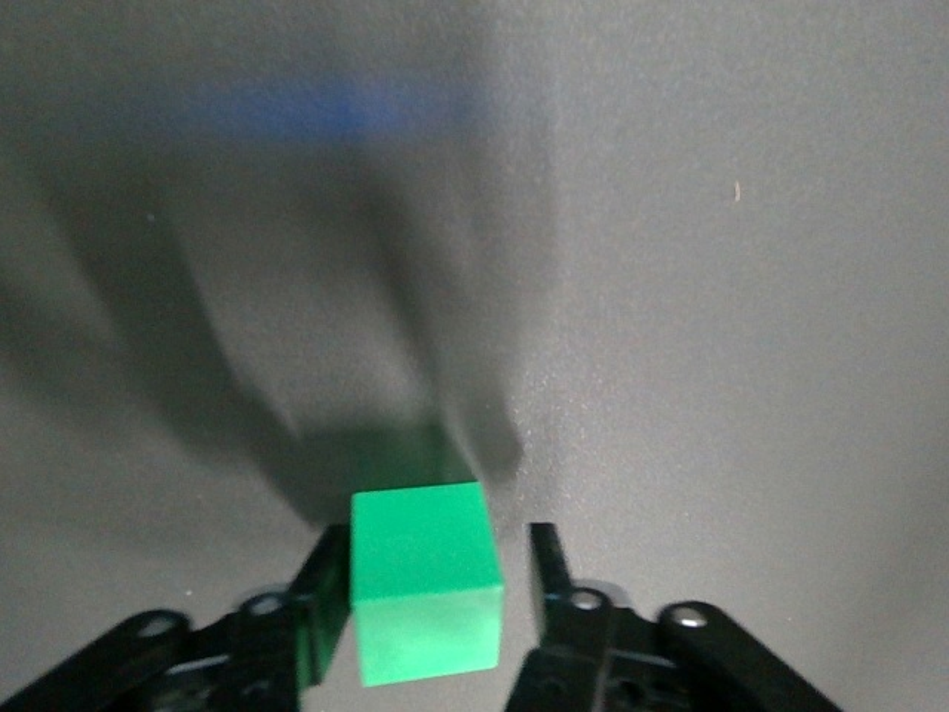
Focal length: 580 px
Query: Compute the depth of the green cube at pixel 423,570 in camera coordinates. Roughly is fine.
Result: 5 inches.
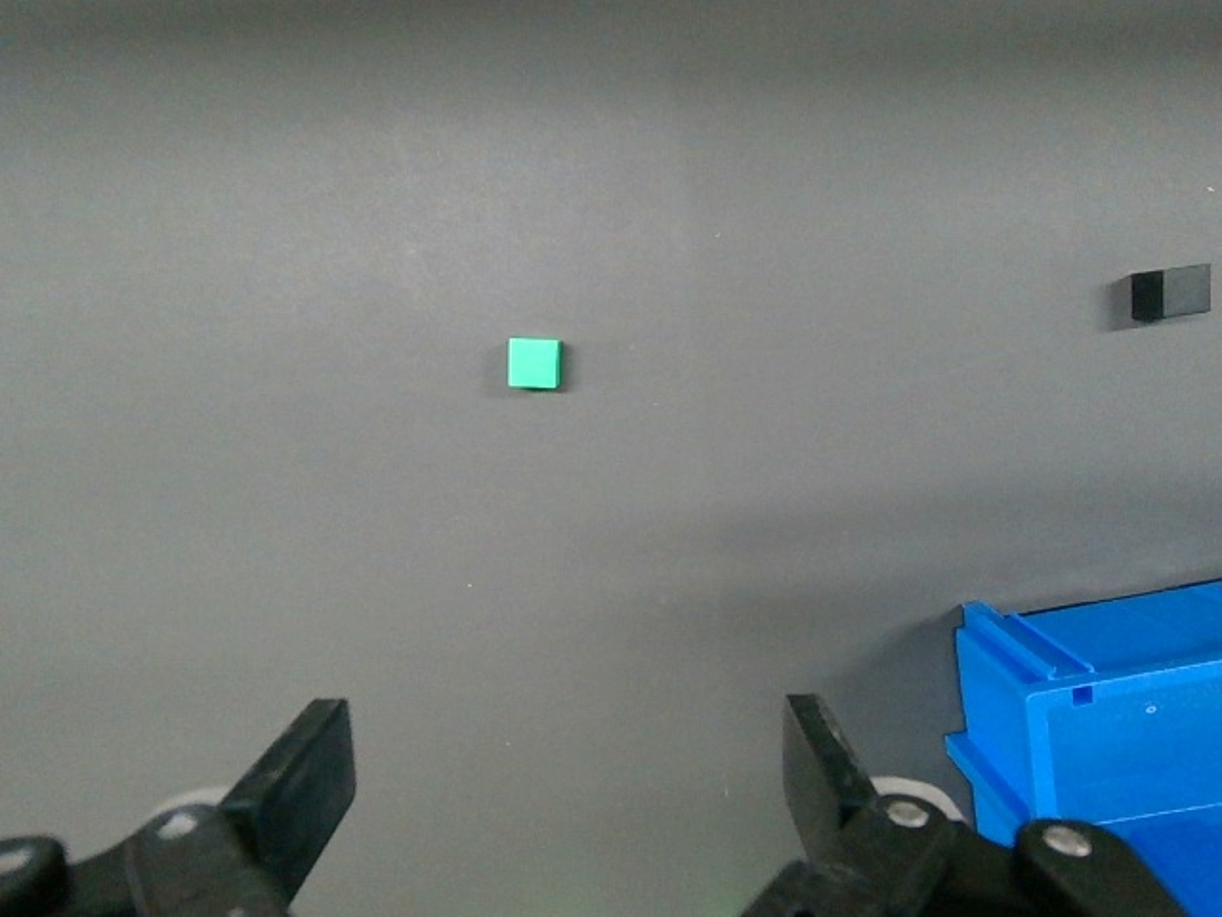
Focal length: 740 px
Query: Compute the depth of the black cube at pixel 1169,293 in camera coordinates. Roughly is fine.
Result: 22 inches.
